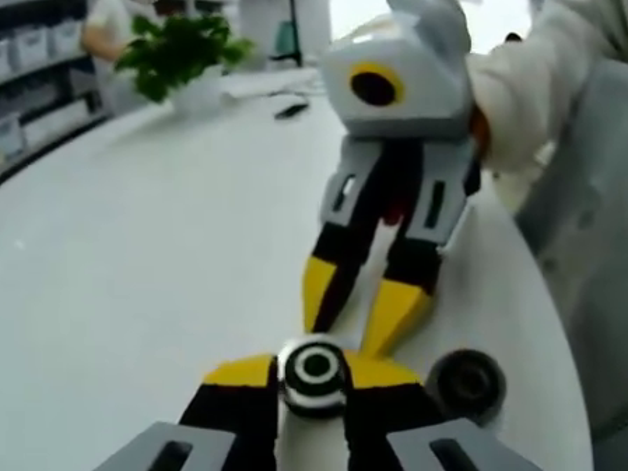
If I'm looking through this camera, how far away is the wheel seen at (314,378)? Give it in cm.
That's 12.4 centimeters.
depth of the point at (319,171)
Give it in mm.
Roughly 349 millimeters from the viewpoint.
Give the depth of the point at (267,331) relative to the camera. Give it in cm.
It's roughly 17.0 centimeters from the lens.
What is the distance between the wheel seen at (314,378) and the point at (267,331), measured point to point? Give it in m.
I get 0.054 meters.
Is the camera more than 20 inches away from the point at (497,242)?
no
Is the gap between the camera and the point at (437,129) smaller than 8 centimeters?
no
